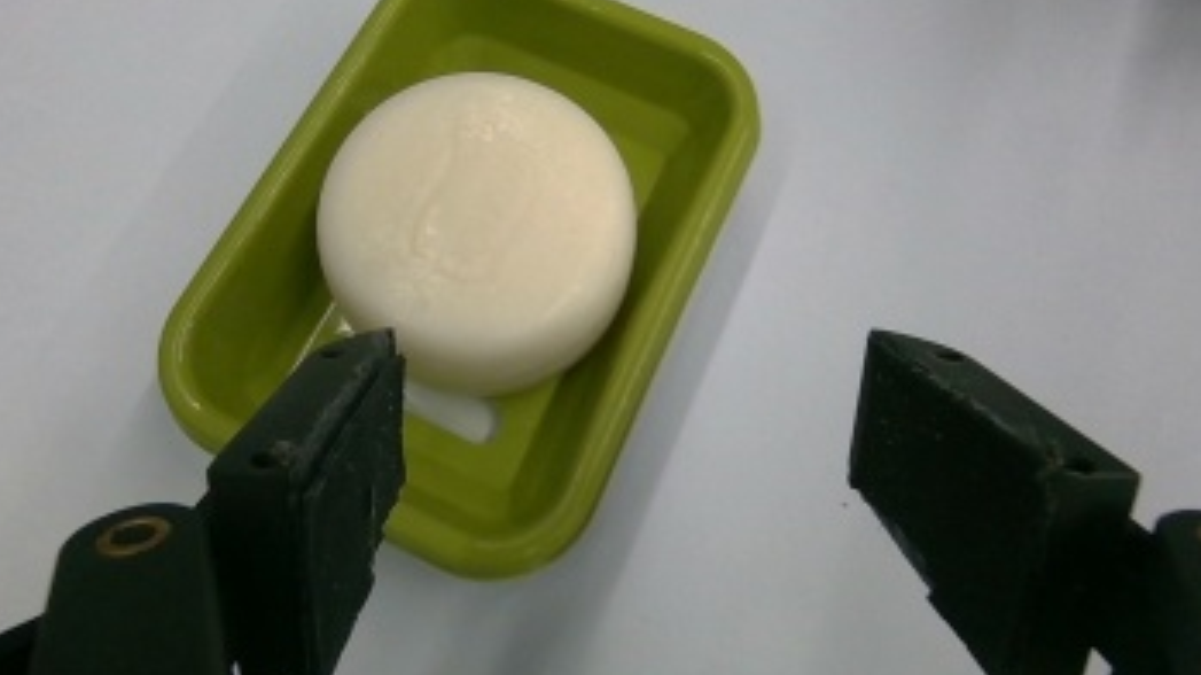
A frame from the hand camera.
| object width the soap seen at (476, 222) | 6.2 centimetres. |
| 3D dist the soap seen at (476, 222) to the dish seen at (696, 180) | 5.7 centimetres. |
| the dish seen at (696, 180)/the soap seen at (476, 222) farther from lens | The dish. |
